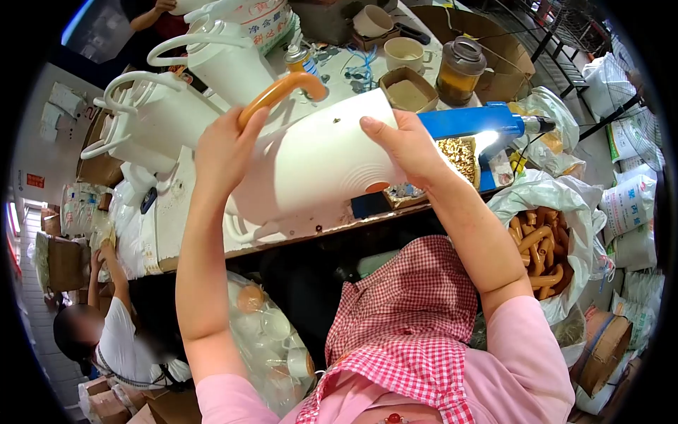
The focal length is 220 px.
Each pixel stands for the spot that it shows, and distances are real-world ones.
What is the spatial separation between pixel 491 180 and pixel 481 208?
0.27 meters

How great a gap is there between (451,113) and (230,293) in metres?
0.80

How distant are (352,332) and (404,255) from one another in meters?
0.24

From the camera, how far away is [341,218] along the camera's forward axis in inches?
19.39

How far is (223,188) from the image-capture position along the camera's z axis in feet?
0.72

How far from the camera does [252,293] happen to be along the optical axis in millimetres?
632

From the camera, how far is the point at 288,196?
320 mm

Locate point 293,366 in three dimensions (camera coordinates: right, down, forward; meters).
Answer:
(-0.140, 0.447, 0.545)

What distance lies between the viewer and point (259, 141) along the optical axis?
0.30 m

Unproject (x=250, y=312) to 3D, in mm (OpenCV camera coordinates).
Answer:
(-287, 299, 616)

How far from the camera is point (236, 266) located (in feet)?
3.78

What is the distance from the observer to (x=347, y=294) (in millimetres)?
551

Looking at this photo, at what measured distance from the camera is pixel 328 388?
0.739ft

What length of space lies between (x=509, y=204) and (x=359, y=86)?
1.580 ft

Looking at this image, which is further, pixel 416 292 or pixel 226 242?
pixel 226 242

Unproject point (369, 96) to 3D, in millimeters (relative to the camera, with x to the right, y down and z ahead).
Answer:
(43, -178, 273)

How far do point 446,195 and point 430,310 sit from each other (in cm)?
36.0

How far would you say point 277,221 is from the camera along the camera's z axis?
0.37 metres

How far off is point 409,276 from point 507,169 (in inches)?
15.21
